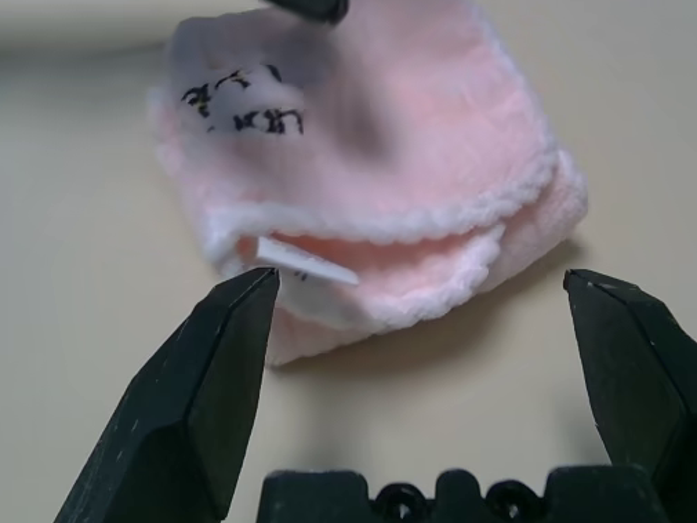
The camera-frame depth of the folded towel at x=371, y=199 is 0.173 m.
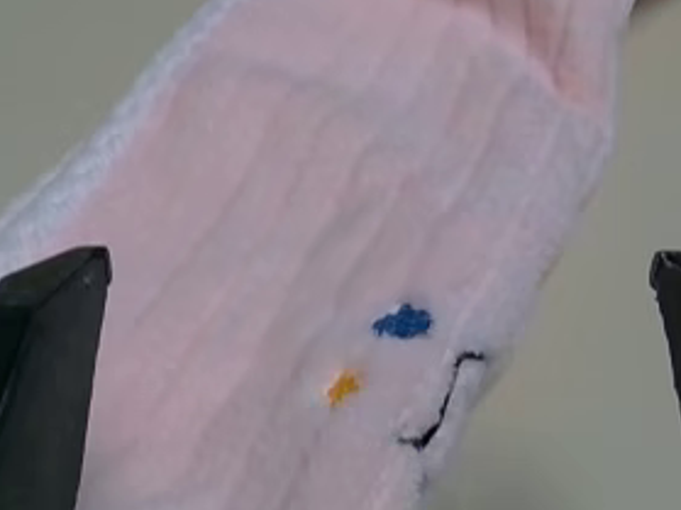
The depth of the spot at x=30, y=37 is 0.286 m.
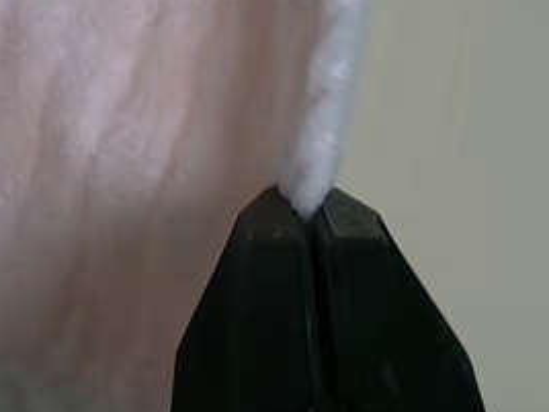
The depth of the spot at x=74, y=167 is 0.136 m.
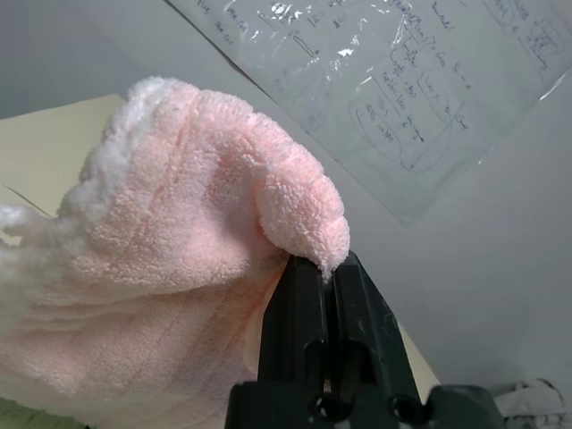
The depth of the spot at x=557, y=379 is 2.034 m.
